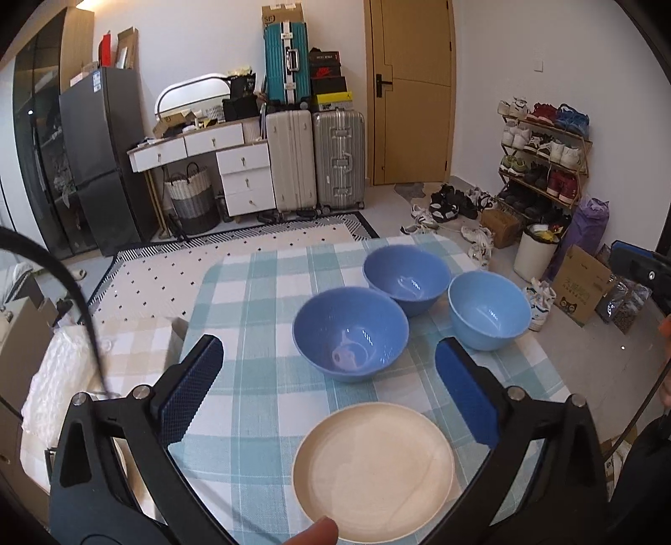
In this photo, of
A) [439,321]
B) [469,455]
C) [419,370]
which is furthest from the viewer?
[439,321]

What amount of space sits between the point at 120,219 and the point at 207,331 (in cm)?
214.2

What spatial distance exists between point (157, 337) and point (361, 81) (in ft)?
9.534

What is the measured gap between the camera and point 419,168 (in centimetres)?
304.0

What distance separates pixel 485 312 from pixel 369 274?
31.6cm

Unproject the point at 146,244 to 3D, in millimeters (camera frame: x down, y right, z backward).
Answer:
(-187, -1797, -2065)

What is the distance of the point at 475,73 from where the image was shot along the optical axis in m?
2.050

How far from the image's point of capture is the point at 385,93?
7.890 feet

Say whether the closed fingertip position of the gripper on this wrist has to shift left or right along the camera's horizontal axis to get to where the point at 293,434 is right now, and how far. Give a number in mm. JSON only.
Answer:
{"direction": "left", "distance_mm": 63}

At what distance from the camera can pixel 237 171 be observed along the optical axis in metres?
2.008

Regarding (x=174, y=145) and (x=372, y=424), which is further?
(x=174, y=145)

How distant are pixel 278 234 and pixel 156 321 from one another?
149.1cm

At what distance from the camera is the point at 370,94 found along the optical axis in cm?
238.2

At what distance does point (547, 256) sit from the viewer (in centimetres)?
135.5

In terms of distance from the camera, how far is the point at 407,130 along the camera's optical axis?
2.719 metres

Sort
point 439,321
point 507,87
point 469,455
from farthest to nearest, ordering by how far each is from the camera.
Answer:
1. point 507,87
2. point 439,321
3. point 469,455

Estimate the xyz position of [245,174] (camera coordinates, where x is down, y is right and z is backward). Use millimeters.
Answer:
(-773, -716, -2045)

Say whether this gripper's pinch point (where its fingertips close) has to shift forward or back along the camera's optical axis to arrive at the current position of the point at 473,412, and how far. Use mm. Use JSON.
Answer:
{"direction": "back", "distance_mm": 58}

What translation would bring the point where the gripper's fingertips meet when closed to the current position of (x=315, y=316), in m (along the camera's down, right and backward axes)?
(0.074, -0.026, -0.389)

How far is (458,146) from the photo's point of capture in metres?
2.848

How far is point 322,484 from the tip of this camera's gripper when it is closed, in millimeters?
325

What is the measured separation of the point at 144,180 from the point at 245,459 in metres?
2.673

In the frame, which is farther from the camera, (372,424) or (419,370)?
(419,370)

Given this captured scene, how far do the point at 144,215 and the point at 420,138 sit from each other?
3262 millimetres

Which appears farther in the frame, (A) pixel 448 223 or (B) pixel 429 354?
(A) pixel 448 223

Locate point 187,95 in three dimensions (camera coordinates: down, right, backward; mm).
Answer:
(-1622, -1368, -1806)

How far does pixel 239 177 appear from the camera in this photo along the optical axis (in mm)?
2045
